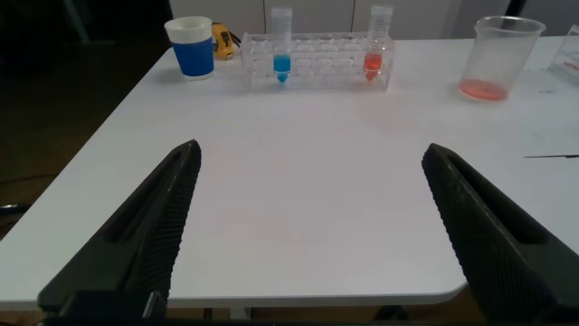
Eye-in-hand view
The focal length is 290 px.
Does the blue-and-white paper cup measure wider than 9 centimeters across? Nope.
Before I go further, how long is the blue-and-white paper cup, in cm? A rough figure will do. 11
